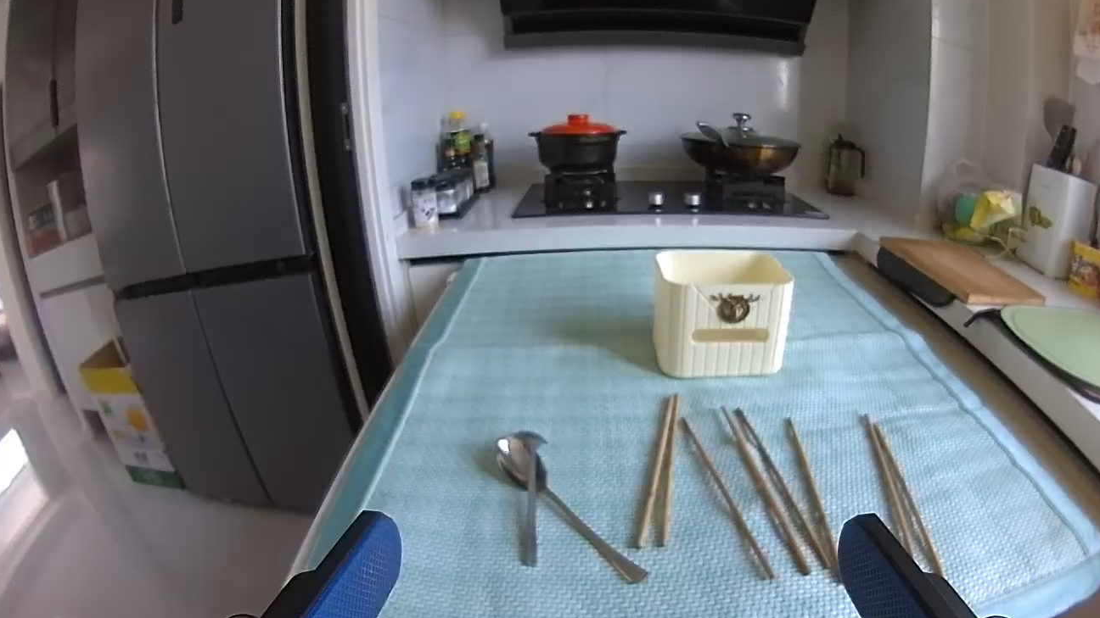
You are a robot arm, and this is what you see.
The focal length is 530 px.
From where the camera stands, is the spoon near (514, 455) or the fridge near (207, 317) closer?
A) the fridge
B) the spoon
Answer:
B
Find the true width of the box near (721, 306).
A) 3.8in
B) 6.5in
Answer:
B
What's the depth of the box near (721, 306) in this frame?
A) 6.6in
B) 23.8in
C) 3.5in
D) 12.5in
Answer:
B
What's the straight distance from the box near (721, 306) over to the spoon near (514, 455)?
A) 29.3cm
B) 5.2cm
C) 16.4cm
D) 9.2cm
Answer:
A
